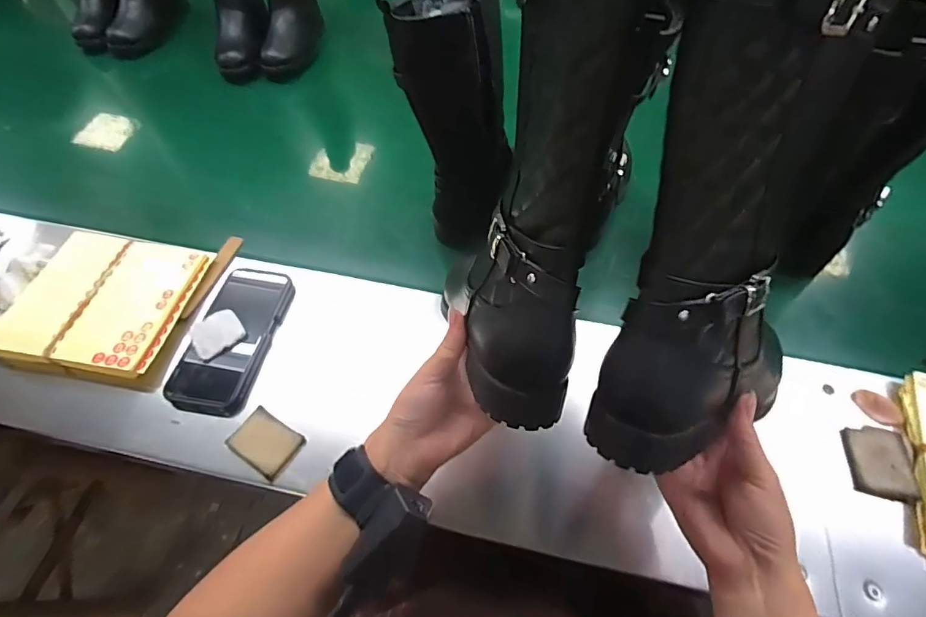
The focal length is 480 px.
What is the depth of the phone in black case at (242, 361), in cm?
52.7
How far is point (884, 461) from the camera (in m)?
0.45
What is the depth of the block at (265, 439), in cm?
46.8
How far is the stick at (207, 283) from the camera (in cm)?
58.0
